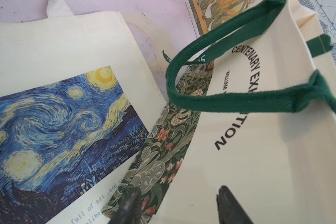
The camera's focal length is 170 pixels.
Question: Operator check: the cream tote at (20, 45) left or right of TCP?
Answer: left

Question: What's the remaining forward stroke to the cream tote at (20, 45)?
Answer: ~17.7 centimetres

